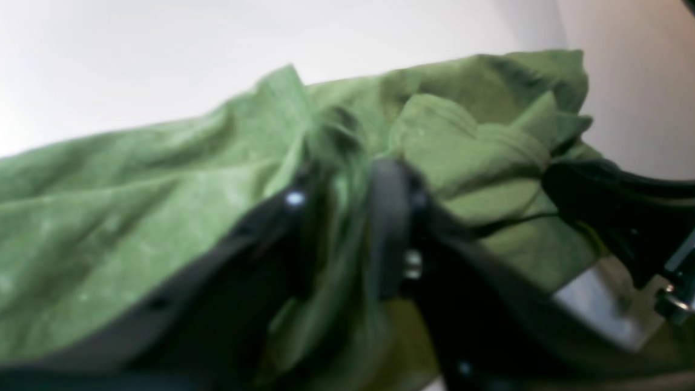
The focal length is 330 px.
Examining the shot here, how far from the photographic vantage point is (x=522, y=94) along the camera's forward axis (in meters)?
0.209

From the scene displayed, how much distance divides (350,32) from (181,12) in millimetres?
101

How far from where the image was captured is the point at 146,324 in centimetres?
5.6

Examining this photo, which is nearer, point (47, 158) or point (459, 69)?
point (47, 158)

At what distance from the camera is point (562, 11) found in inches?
14.43

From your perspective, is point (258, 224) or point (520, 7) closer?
point (258, 224)

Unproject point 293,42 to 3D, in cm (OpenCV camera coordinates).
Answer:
(-3.3, -9.3, 20.1)

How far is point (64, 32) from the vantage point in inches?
6.17

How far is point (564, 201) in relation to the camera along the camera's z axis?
186 millimetres

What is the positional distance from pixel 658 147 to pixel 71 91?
53.4 cm

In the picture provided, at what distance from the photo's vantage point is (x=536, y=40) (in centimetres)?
31.7

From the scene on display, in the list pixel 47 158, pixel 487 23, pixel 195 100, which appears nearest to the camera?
pixel 47 158

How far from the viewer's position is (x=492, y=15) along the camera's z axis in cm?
29.9

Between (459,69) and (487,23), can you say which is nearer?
(459,69)

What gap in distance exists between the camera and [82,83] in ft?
0.500

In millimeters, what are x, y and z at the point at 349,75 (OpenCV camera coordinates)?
(1, -75, 208)

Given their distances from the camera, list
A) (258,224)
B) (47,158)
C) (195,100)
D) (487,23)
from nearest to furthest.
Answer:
(258,224) < (47,158) < (195,100) < (487,23)

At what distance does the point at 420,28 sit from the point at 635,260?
0.210 m

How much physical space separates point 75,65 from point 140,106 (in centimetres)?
3.5

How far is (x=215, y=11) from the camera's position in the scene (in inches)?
7.46

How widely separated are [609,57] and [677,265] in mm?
333

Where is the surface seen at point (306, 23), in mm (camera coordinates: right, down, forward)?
(-26, -109, 210)
